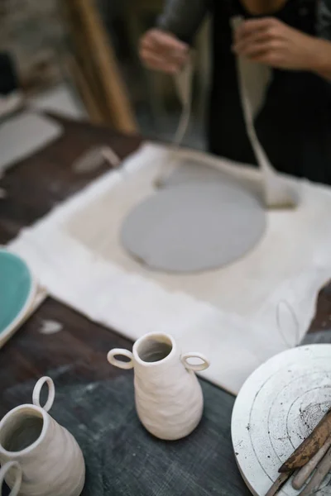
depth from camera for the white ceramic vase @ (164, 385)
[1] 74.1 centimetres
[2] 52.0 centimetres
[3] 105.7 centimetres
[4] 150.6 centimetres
1
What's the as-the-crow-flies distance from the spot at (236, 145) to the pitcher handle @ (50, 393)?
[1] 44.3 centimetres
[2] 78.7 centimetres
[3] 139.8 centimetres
2
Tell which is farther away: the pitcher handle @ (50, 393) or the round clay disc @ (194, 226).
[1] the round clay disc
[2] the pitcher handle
1
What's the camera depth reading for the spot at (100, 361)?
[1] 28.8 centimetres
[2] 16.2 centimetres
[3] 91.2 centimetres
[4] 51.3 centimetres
3
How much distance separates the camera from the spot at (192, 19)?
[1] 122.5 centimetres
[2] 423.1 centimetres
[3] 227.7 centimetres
1
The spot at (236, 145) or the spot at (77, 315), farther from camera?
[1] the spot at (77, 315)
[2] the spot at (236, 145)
2
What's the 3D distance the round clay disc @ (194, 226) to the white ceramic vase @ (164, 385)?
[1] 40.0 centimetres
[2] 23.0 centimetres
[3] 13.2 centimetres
1
